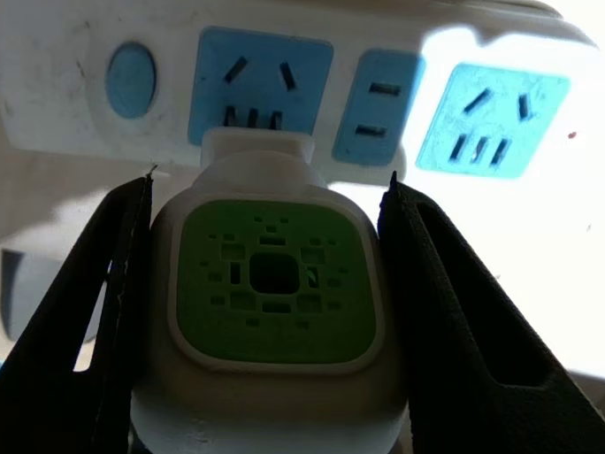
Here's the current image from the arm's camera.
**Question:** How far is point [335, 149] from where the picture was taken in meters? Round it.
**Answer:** 0.16 m

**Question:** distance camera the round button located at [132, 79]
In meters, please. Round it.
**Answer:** 0.14 m

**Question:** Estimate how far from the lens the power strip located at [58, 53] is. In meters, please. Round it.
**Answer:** 0.14 m

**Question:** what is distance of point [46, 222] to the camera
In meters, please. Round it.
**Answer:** 0.21 m

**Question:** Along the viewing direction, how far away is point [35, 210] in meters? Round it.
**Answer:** 0.20 m

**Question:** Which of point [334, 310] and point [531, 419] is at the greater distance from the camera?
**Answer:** Point [334, 310]

